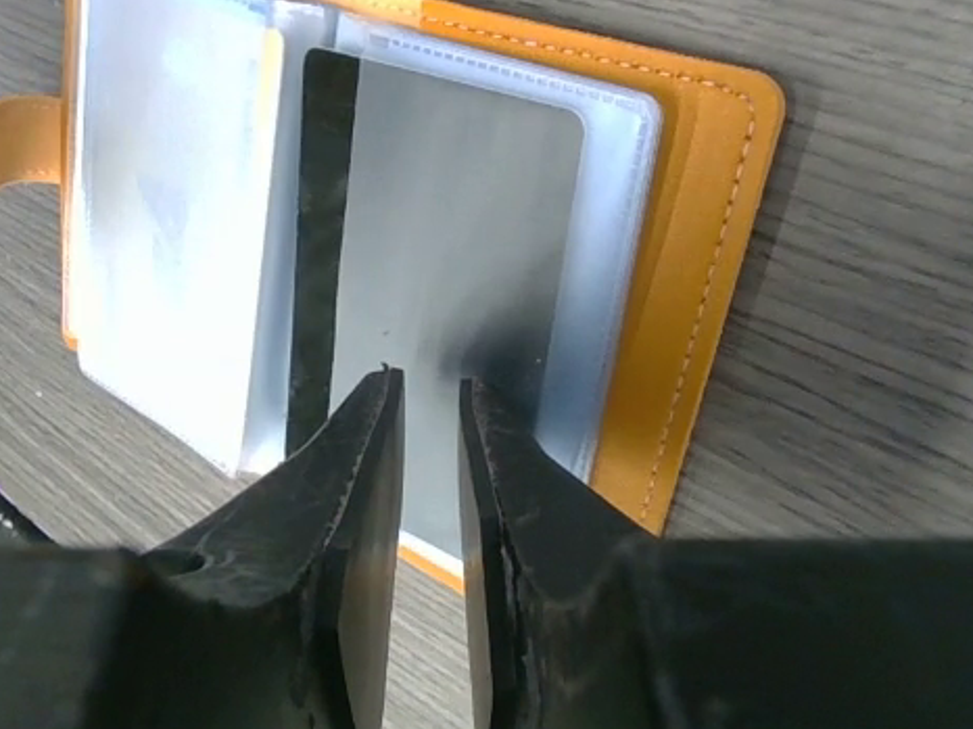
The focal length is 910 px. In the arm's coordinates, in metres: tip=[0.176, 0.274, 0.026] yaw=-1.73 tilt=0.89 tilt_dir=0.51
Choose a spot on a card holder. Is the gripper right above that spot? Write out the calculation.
Card holder: pixel (721, 103)
Where the gripper would land: (449, 386)
Offset right in the image: about 0.042 m
Offset up in the image: about 0.048 m
Image right, in the arm's axes = (cos(yaw), sin(yaw)) = (cos(-1.73), sin(-1.73)) = (-0.159, -0.987)
Image up, in the arm's axes = (-sin(yaw), cos(yaw)) = (0.987, -0.159)
Move = offset right * image right + offset up * image up = 0.042 * (-0.159, -0.987) + 0.048 * (0.987, -0.159) = (0.041, -0.049) m
New position = tip + move = (0.176, 0.274) + (0.041, -0.049) = (0.217, 0.225) m
Distance to move = sqrt(0.041^2 + (-0.049)^2) = 0.064 m
Lined up (within 0.02 m)? 0.064 >= 0.02, so no
